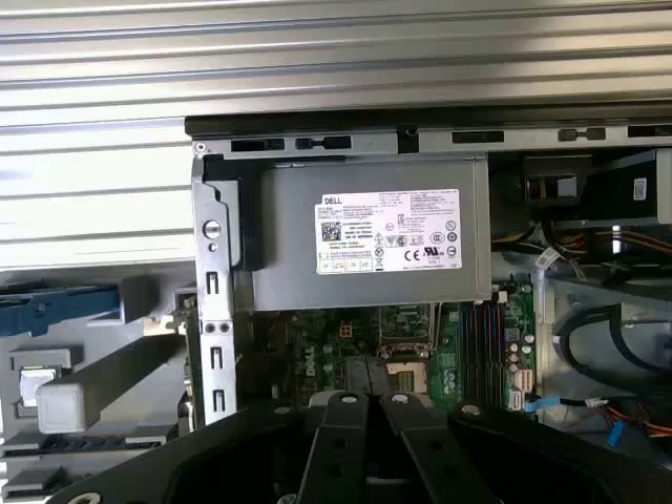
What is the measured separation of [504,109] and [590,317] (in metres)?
0.259

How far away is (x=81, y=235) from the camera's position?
375 millimetres

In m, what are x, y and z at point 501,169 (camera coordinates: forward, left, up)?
(0.373, -0.149, 0.079)

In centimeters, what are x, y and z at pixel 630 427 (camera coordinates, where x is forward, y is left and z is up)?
(33.3, -23.8, -13.9)

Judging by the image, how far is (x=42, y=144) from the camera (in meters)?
0.371

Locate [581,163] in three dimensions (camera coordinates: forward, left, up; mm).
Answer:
(223, -133, 51)

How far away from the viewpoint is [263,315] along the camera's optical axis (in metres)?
0.318

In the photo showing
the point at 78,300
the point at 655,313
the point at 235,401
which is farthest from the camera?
the point at 655,313

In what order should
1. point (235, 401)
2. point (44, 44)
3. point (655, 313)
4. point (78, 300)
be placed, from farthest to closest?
point (44, 44) > point (655, 313) > point (78, 300) > point (235, 401)

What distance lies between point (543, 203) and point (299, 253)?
0.136 metres

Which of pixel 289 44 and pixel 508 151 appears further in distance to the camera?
pixel 289 44

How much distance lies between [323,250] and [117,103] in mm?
275

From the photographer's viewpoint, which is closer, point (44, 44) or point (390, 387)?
point (390, 387)

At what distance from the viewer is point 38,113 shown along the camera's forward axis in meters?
0.369

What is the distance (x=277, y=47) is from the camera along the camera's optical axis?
367 mm

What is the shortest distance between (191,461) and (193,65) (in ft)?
1.202

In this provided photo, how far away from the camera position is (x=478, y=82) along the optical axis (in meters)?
0.370

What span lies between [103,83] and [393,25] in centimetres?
26.4

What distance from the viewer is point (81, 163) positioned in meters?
0.372

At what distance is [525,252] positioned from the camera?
367 mm

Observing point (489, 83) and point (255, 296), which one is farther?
point (489, 83)

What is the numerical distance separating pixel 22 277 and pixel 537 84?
498 mm

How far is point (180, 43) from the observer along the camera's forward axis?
0.367 metres
